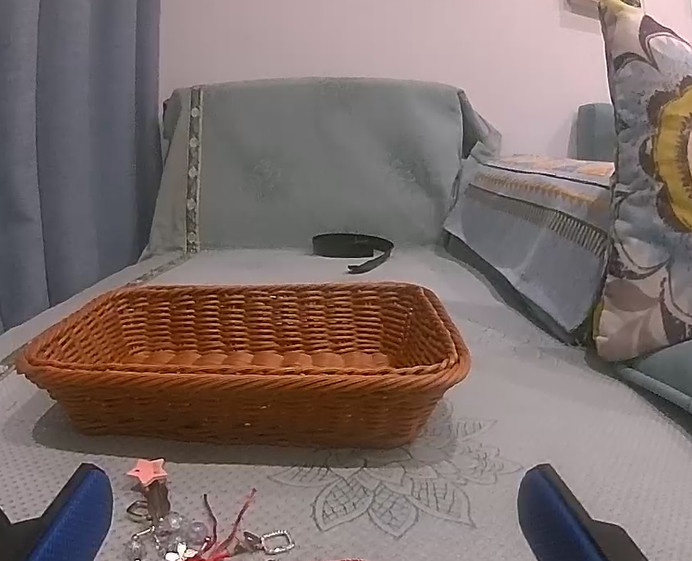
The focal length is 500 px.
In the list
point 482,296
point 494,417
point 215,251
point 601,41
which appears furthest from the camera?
point 601,41

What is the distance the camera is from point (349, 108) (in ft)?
4.06

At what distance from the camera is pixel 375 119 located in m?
1.24

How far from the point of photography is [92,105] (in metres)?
0.95

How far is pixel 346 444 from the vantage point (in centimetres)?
29.7

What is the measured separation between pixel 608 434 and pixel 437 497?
166mm

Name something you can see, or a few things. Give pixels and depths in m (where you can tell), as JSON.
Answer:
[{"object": "brown wicker basket", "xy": [244, 360]}, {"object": "pink star keychain", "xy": [147, 470], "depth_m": 0.250}, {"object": "black strap", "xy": [354, 245], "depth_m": 1.116}]

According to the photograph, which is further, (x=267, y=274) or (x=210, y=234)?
(x=210, y=234)

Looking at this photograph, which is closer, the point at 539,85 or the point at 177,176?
the point at 177,176

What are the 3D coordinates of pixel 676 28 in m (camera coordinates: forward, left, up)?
(1.311, -1.152, 0.916)

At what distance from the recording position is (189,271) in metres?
0.92

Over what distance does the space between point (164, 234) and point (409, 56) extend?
0.85m

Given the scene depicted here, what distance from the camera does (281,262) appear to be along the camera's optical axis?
1009 millimetres

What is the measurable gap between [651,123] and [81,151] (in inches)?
37.37

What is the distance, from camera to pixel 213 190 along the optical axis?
4.025 feet

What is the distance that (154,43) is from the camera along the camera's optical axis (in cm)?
127.8

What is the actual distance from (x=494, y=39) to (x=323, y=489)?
1.45m

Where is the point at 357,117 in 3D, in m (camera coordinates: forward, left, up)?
(1.237, -0.032, 0.417)
